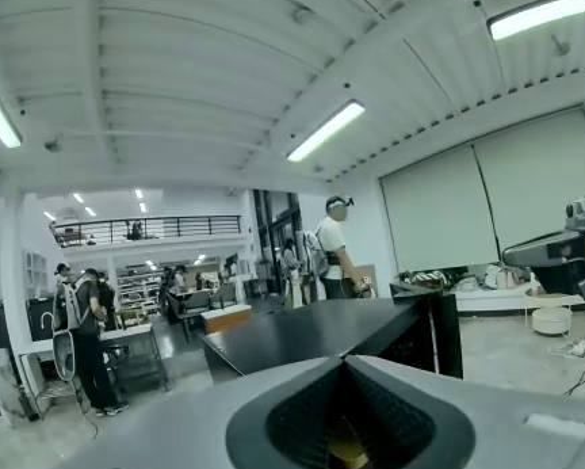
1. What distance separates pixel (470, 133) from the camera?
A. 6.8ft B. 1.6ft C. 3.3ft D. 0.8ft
A.
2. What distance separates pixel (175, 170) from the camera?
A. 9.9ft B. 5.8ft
A.
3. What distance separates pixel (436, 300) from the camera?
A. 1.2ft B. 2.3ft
A.
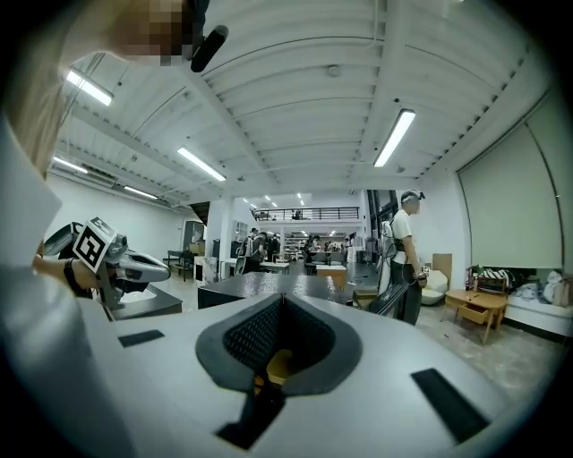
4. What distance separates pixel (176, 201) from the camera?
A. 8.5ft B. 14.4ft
B.
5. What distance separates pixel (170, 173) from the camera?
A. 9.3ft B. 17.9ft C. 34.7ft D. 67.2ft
A.
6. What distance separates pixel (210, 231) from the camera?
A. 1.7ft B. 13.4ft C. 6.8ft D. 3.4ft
B.
